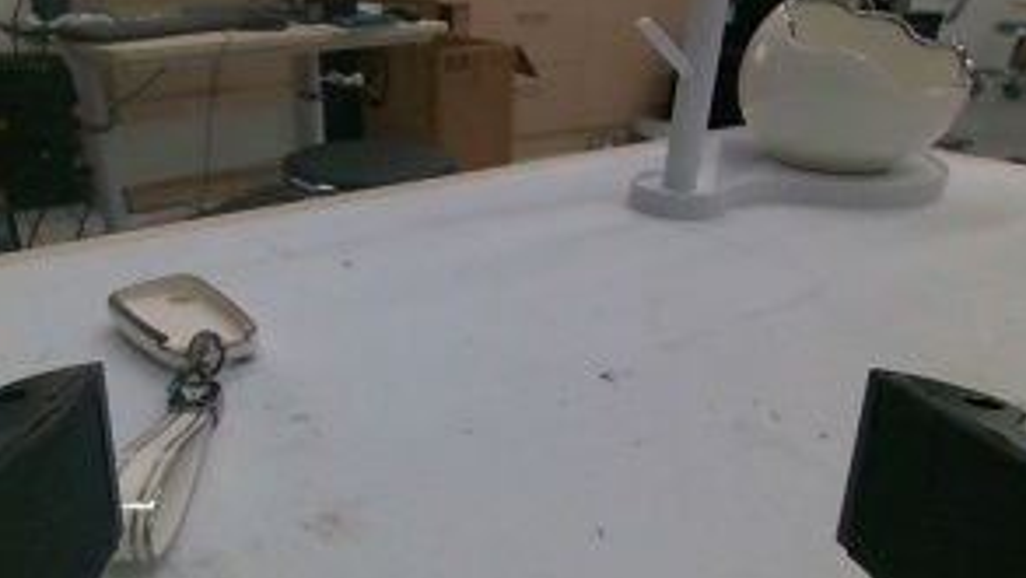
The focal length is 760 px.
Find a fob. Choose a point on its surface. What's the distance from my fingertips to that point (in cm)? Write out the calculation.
Where the fingertips would meet: at (467, 404), depth ≈ 11.4 cm
Fob: at (180, 320), depth ≈ 30.5 cm
Ahead = object depth - fingertip depth = 30.5 - 11.4 = 19.1 cm
Right of the fingertips ≈ -9.9 cm
Down from the fingertips ≈ -2.1 cm
Total distance = √(ahead² + right² + down²) = √(19.1² + (-9.9)² + (-2.1)²) = 21.6 cm
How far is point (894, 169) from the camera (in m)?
0.502
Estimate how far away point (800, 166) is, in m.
0.510
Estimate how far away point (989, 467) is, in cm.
7.4
